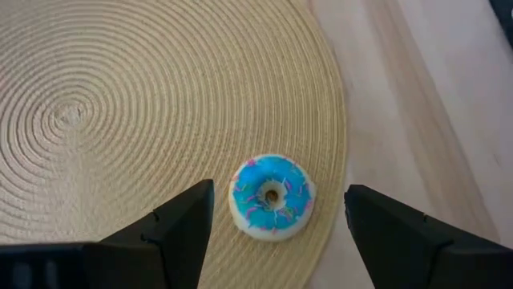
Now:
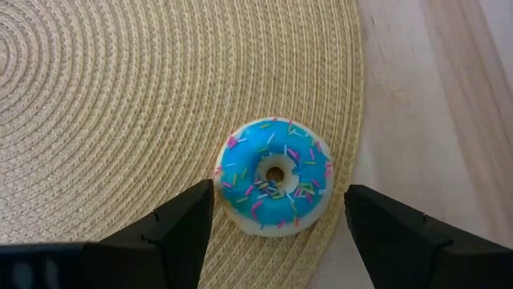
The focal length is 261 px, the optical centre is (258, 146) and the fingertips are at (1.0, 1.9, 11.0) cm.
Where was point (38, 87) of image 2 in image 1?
[113, 134]
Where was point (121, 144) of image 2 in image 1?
[171, 174]
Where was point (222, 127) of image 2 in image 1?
[244, 161]
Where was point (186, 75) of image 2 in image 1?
[217, 125]
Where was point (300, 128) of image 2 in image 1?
[294, 165]
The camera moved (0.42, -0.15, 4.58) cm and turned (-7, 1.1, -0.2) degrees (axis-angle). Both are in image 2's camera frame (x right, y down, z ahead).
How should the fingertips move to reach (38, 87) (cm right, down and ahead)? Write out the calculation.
Match in image 1: (113, 134)
Lens distortion: small
Corrected for the turn = (113, 134) rotated by (7, -1.1, 0.2) degrees = (104, 101)
Disparity in x = 104 - 38 = 66 px
Pixels from centre = 104 - 258 = -154 px
Depth = (focal length × move right - pixels from centre × move ahead) / disparity = (261 × 0.42 - (-154) × 4.58) / 66 = (109.62 - (-705.32)) / 66 = 814.94 / 66 = 12.3 cm
Right of the camera = (x - centre x) × depth / focal length = (38 - 258) × 12.3 / 261 = -10.4 cm
Down from the camera = (y - centre y) × depth / focal length = (87 - 146) × 12.3 / 261 = -2.8 cm
Offset = (right, down, depth) - fingertips = (-10.4, -2.8, 12.3) - (1.0, 1.9, 11.0) = (-11.4, -4.7, 1.3) cm
If I closed now, would that point be between the fingertips? no
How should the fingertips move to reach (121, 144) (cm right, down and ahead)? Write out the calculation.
Match in image 1: (171, 174)
Lens distortion: small
Corrected for the turn = (171, 174) rotated by (7, -1.1, 0.2) degrees = (166, 142)
Disparity in x = 166 - 121 = 45 px
Pixels from centre = 166 - 258 = -92 px
Depth = (focal length × move right - pixels from centre × move ahead) / disparity = (261 × 0.42 - (-92) × 4.58) / 45 = (109.62 - (-421.36)) / 45 = 530.98 / 45 = 11.8 cm
Right of the camera = (x - centre x) × depth / focal length = (121 - 258) × 11.8 / 261 = -6.2 cm
Down from the camera = (y - centre y) × depth / focal length = (144 - 146) × 11.8 / 261 = -0.1 cm
Offset = (right, down, depth) - fingertips = (-6.2, -0.1, 11.8) - (1.0, 1.9, 11.0) = (-7.2, -2.0, 0.8) cm
If I closed now, would that point be between the fingertips? no
